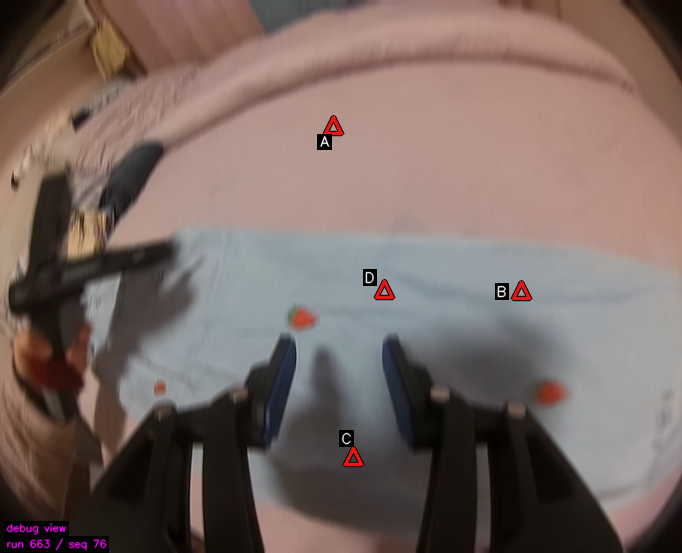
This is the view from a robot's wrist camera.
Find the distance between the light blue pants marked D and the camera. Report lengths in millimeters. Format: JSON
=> {"value_mm": 144}
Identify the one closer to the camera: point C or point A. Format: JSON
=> {"value": "point C"}
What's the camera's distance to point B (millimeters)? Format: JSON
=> {"value_mm": 115}
